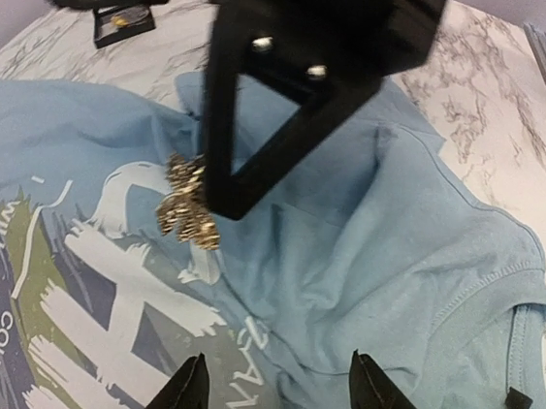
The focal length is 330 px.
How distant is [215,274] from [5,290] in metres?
0.145

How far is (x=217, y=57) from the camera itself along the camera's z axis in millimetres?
101

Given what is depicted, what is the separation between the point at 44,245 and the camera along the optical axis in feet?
0.551

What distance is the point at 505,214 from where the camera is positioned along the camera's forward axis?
6.54 inches

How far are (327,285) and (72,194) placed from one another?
0.173m

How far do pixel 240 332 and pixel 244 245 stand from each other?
0.143 ft

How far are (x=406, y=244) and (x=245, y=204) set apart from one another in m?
0.092

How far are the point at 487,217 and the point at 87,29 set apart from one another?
444mm

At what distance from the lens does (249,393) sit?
0.128m

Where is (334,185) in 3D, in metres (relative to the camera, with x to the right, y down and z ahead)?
(0.036, -0.011, 0.188)

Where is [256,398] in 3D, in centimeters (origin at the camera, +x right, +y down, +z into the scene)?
(-0.7, 8.5, 12.6)

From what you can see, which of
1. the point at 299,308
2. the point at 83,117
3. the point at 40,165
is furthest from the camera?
the point at 83,117

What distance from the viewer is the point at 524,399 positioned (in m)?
0.110

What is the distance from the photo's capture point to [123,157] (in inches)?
8.17

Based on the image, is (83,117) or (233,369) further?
(83,117)

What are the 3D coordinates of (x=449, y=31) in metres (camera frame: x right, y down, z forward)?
(0.206, -0.202, 0.307)

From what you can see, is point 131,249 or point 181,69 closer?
point 131,249

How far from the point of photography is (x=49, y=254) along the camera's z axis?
0.166 metres

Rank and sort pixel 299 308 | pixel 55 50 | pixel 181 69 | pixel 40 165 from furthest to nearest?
pixel 55 50 > pixel 181 69 > pixel 40 165 > pixel 299 308

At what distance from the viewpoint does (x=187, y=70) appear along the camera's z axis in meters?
0.258

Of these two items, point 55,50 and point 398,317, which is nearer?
point 398,317

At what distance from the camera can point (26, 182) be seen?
19.8cm
